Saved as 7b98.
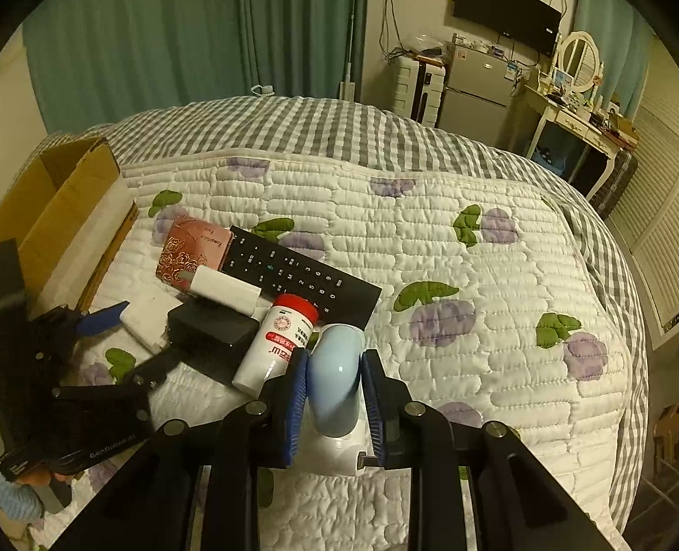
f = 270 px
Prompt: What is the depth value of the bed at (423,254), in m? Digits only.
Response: 0.235

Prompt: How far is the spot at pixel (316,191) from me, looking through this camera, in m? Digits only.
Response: 0.239

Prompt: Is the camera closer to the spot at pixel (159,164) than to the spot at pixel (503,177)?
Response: Yes.

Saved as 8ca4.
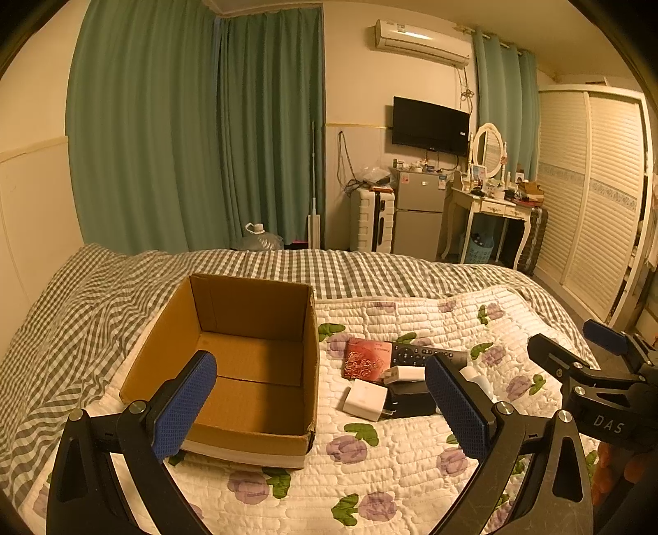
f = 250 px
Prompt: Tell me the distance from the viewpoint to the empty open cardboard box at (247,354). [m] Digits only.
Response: 0.360

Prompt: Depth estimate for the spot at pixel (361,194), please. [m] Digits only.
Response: 1.674

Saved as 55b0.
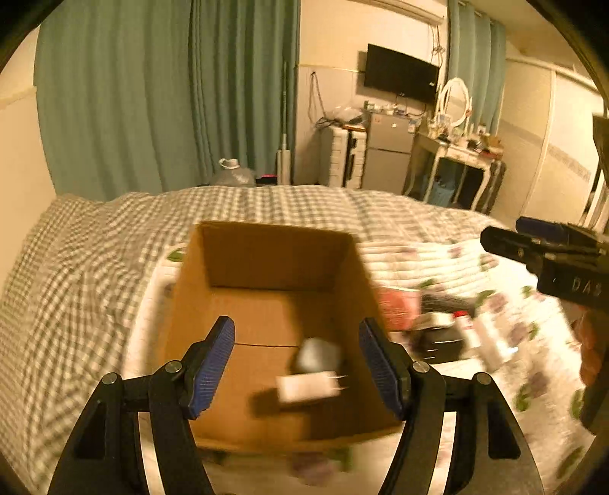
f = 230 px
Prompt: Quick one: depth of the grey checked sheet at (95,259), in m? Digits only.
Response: 0.288

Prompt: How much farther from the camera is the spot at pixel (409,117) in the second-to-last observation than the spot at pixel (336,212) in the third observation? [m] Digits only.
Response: 1.215

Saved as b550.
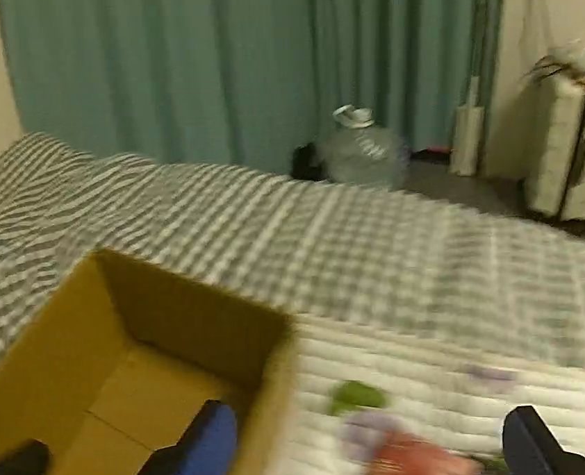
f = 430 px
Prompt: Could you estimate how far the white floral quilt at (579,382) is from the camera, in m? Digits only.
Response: 0.263

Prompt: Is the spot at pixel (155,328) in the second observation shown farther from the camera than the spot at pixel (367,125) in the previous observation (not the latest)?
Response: No.

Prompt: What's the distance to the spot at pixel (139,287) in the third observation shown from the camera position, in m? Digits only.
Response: 0.263

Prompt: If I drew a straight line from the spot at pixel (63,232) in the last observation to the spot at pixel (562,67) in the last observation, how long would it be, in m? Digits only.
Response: 1.796

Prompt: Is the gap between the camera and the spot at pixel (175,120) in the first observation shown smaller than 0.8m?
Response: Yes.

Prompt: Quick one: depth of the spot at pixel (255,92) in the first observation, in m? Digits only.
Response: 1.223

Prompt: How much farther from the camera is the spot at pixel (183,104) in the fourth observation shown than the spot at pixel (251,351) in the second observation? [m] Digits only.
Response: 0.988

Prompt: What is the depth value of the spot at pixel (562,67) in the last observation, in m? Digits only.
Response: 1.418

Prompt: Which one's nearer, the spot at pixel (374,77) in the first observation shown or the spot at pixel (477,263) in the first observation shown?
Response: spot at pixel (477,263) in the first observation shown

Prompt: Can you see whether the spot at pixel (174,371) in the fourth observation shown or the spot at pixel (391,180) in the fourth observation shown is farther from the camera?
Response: spot at pixel (391,180) in the fourth observation shown

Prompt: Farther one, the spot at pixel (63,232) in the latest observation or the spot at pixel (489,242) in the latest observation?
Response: spot at pixel (63,232) in the latest observation

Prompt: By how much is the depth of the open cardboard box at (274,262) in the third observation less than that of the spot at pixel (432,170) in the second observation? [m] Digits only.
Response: 1.341

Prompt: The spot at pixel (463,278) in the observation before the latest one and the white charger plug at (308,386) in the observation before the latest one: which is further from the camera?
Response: spot at pixel (463,278) in the observation before the latest one

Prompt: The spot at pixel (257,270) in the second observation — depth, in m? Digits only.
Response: 0.545

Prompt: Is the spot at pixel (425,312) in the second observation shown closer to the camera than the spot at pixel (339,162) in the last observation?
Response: Yes.

